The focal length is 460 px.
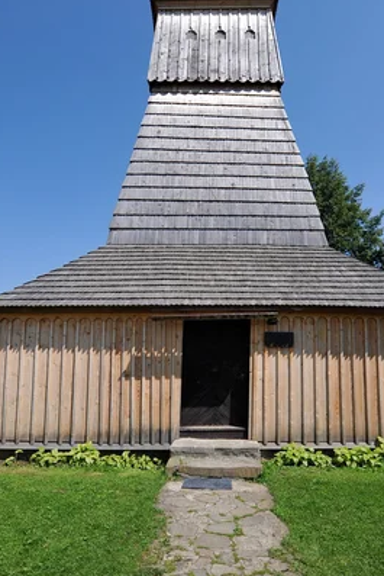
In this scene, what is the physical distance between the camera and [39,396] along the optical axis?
27.8ft

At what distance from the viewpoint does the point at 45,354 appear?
850 centimetres

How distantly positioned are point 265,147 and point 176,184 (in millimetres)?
2781

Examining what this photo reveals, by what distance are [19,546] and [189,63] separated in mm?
12920

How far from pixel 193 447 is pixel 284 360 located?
2244mm

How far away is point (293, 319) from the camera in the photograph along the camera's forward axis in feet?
28.0

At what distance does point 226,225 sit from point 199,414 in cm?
447

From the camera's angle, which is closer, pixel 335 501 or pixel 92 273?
pixel 335 501

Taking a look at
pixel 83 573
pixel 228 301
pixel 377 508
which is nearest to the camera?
pixel 83 573

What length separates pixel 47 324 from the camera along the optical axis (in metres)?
8.56

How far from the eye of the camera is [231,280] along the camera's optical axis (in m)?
8.90

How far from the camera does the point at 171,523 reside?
18.2ft

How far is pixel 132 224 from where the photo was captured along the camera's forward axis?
1103 centimetres

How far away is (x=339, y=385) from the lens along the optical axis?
8429mm

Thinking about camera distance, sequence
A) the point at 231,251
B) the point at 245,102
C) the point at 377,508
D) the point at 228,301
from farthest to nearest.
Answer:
1. the point at 245,102
2. the point at 231,251
3. the point at 228,301
4. the point at 377,508

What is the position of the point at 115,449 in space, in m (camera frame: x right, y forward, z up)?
(-1.35, 8.31, -2.83)

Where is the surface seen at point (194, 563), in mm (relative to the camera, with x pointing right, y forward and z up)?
(34, 4556, -2649)

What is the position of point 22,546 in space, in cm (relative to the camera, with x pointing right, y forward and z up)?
(-174, 494, -265)

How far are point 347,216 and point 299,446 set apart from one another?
28649 millimetres

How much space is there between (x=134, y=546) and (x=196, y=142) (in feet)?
32.5

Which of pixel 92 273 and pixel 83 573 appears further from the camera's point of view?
pixel 92 273

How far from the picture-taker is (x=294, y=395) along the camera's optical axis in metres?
8.40

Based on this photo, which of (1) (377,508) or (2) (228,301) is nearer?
(1) (377,508)
